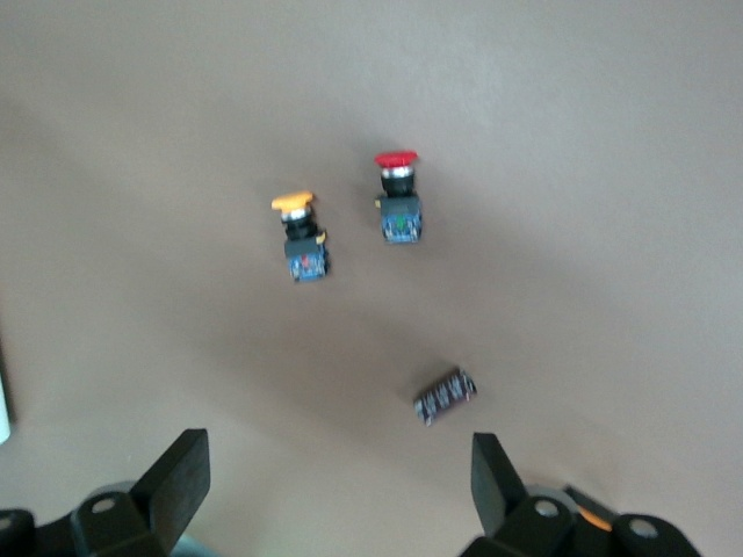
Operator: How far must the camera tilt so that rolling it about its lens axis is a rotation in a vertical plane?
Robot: 70 degrees
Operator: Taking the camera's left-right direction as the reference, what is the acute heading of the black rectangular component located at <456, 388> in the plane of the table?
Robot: 42 degrees
